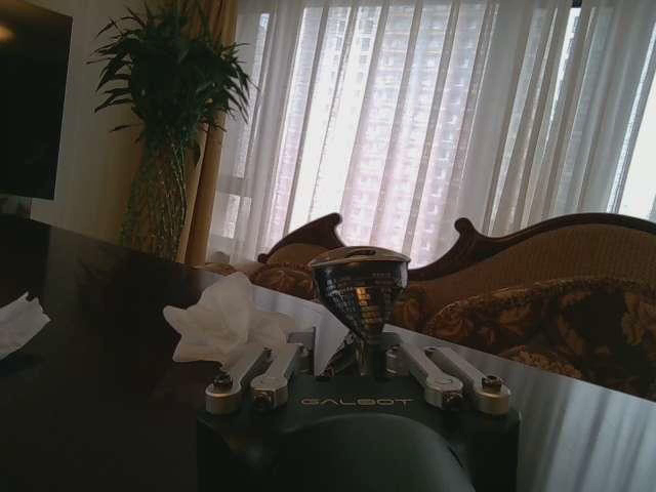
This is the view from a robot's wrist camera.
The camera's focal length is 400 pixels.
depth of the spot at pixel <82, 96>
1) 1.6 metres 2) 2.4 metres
2
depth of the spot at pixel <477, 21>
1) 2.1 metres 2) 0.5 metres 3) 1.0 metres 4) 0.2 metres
1
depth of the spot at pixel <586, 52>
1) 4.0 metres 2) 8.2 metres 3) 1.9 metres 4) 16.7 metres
3
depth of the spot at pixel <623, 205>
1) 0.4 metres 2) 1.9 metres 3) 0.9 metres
2
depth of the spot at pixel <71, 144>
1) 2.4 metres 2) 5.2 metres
1
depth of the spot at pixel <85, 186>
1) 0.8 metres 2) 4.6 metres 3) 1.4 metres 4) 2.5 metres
4
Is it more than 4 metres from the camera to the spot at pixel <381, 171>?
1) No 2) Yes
1
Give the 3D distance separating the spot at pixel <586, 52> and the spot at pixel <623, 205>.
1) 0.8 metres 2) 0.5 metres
1
